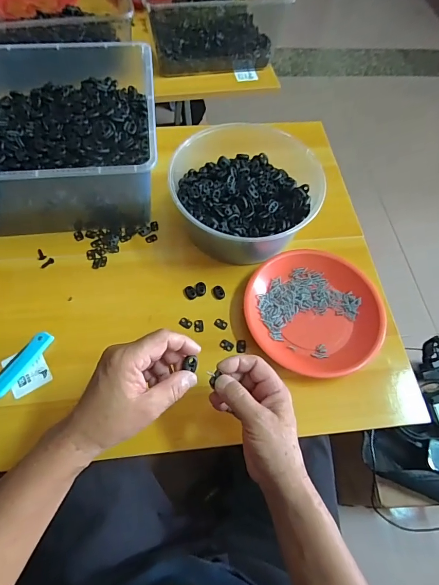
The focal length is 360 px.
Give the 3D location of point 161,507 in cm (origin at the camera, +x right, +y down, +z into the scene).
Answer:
(-8.4, 31.2, 52.4)

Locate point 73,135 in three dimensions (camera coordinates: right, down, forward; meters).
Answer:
(-0.219, -0.236, 0.543)

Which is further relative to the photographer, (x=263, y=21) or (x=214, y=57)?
(x=263, y=21)

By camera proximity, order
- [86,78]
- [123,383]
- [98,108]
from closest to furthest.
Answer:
[123,383], [98,108], [86,78]

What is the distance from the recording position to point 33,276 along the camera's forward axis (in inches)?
21.21

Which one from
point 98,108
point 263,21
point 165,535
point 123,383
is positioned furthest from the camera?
point 263,21

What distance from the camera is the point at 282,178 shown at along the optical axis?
0.587 metres

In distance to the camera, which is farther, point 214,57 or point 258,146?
point 214,57

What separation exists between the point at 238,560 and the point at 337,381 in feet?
0.861

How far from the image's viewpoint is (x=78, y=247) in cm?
57.2

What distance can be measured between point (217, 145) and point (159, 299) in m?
0.276

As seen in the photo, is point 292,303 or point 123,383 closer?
point 123,383

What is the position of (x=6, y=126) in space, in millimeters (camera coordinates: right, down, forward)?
(-336, -261, 570)

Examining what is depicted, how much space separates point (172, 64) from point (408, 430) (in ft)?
2.982

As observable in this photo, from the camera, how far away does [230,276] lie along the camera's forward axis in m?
0.551

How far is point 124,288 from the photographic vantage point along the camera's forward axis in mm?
533

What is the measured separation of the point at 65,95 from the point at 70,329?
40.3 centimetres

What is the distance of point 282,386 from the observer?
1.245ft

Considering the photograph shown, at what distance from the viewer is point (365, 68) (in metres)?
1.739

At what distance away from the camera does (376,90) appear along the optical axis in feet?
5.344

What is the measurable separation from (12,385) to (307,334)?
0.398 metres

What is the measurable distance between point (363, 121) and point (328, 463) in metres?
1.631

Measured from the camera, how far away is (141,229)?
59.0cm
